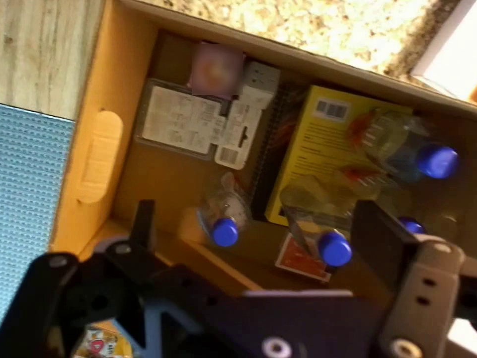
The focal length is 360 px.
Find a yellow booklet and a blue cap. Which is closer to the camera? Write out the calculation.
Yellow booklet: pixel (322, 152), depth ≈ 52.2 cm
Blue cap: pixel (333, 245), depth ≈ 36.6 cm
Depths: 36.6 < 52.2
Closer: blue cap
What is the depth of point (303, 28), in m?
0.514
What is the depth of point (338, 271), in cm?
58.4
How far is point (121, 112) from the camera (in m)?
0.454
